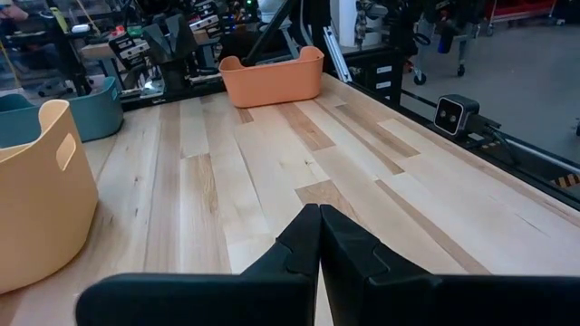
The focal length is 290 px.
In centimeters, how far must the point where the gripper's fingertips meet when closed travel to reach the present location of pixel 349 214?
16.9

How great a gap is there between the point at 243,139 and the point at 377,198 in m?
0.194

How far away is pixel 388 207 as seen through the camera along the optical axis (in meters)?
0.273

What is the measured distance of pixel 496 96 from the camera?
190.0cm

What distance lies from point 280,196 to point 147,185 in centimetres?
15.8

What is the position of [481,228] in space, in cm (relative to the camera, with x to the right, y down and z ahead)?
(15.9, 5.2, 24.5)

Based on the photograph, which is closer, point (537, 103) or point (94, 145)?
point (94, 145)

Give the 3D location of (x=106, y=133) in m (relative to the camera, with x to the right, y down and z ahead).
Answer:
(-0.294, -0.052, 0.461)

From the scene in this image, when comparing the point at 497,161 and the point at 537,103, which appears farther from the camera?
the point at 537,103

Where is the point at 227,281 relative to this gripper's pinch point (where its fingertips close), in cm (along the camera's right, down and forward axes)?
(-1.8, -0.5, -7.4)

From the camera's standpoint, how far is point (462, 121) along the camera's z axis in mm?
370

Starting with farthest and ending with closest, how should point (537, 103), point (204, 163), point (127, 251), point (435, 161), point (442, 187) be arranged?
point (537, 103) > point (204, 163) > point (435, 161) > point (442, 187) > point (127, 251)

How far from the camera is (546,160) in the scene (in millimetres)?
302

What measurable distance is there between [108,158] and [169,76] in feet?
0.869

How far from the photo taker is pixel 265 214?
0.924 feet

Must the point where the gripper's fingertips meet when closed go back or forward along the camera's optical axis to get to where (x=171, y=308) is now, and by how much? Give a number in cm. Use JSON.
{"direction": "back", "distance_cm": 7.4}

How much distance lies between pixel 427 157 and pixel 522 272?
0.473ft

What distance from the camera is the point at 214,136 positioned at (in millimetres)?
407

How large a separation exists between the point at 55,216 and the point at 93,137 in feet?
0.727

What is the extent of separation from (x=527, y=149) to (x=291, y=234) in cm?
35.2

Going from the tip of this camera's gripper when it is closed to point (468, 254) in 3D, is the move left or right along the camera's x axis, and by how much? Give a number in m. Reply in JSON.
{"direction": "right", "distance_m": 0.127}

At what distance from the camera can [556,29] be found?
283.9cm

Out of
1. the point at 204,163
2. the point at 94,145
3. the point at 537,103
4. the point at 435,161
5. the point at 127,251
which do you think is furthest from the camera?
the point at 537,103

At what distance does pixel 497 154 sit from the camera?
336mm

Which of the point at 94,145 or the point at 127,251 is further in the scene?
the point at 94,145

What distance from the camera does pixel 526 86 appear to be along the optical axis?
1.961m

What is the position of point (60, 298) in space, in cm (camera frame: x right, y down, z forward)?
(-18.4, 10.5, 23.0)
